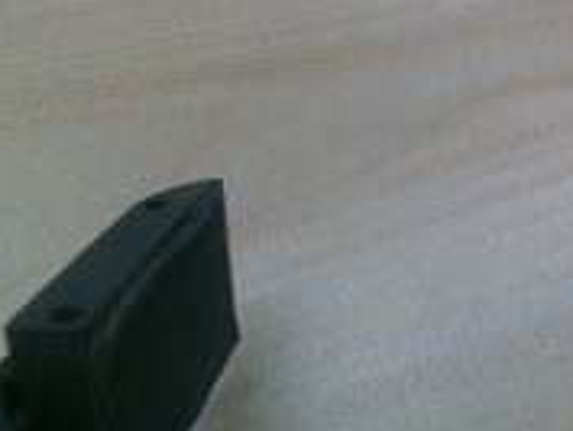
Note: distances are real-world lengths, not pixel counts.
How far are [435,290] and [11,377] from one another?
0.071 meters

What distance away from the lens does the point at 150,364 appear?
3.04 inches

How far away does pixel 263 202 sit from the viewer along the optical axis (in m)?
0.131

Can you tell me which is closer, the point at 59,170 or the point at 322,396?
the point at 322,396

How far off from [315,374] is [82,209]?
52mm

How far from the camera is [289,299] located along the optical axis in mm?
123

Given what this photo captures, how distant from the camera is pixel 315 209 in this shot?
0.130 m

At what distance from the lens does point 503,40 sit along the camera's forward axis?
142 millimetres

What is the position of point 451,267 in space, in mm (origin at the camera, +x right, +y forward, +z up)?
(29, 122, -9)

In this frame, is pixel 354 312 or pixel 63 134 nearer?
pixel 354 312

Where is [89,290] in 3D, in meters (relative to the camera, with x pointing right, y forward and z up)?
(-0.019, 0.074, -0.007)

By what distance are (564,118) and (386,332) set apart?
5.6cm

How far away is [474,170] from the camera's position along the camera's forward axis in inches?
5.10

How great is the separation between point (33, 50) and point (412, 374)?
0.324 feet

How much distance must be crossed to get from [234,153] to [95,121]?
28 millimetres

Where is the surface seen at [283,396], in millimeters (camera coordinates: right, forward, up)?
(0, 116, -29)

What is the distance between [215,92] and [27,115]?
0.035 meters

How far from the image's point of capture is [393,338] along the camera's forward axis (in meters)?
0.118

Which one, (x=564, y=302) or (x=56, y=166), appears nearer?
(x=564, y=302)

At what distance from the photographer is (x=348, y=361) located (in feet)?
0.385

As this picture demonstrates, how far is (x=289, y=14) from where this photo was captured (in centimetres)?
14.9
